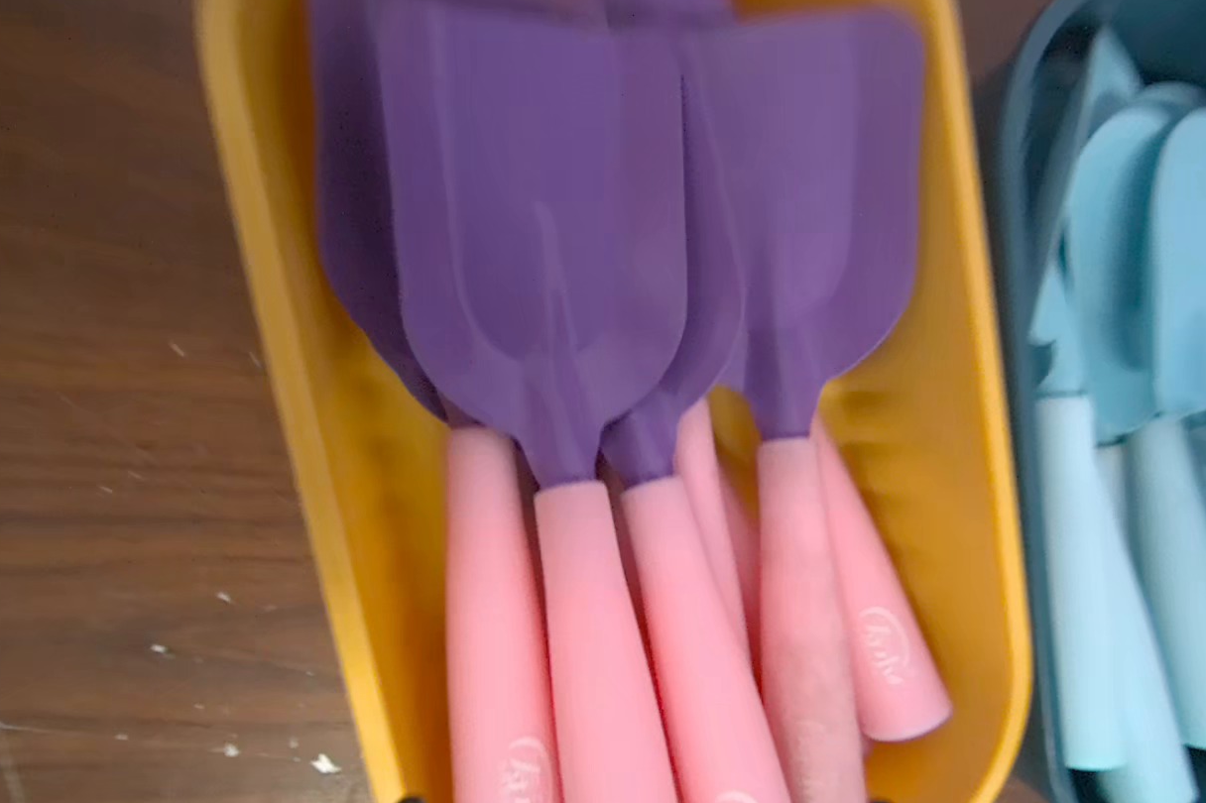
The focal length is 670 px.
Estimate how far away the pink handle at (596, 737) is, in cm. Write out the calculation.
Actual size ≈ 2.3 cm
Opposite edges: (559, 744), (661, 726)
Size in the image = √((661 − 559)² + (744 − 726)²) = 104 px
Depth = focal length × actual size / size in the image = 670 × 2.3 / 104 = 14.8 cm
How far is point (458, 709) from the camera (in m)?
0.156
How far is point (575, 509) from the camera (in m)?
0.162
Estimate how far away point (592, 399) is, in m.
0.164
